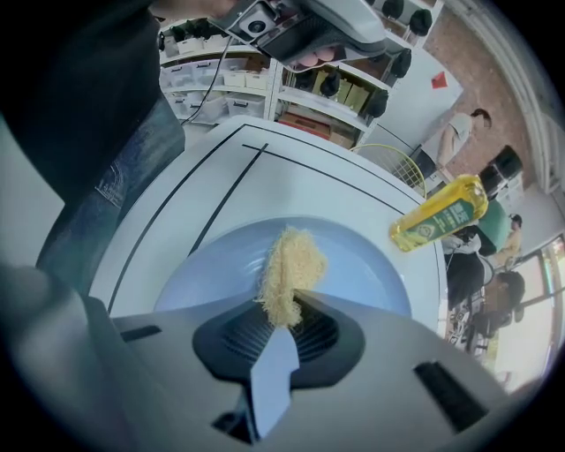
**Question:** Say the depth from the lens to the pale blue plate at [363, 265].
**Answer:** 13.6 cm

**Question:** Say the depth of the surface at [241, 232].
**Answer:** 11.3 cm

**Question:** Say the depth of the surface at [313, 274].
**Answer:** 12.2 cm

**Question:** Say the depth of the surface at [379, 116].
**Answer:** 82.9 cm

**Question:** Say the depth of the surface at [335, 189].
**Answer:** 20.6 cm

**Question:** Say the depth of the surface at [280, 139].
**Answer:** 24.4 cm

